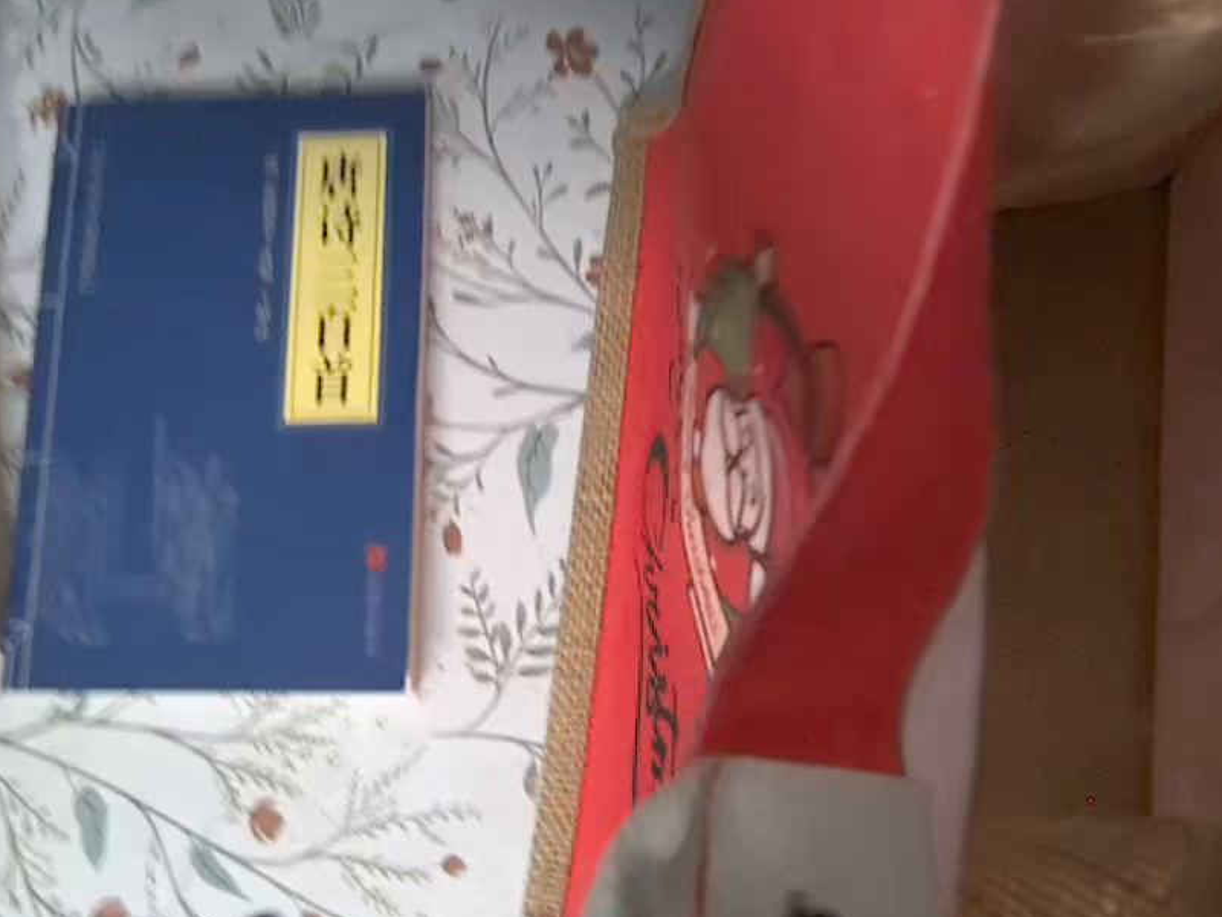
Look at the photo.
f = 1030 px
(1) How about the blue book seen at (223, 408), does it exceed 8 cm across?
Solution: Yes.
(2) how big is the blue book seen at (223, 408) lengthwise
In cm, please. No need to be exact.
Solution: 18 cm.
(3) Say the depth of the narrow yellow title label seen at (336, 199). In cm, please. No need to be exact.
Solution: 34 cm.
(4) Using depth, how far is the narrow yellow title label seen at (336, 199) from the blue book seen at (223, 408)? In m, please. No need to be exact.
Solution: 0.07 m.
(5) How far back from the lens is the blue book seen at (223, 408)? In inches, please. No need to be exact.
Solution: 13 in.
